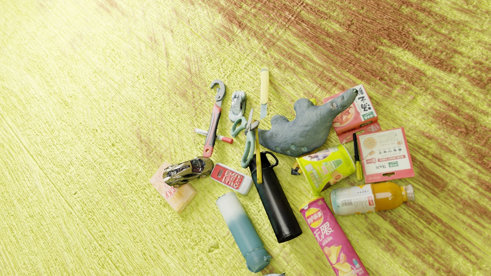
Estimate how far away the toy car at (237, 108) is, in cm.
109.4
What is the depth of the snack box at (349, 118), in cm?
93.3
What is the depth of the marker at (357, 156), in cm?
90.2
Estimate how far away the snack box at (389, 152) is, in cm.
87.3
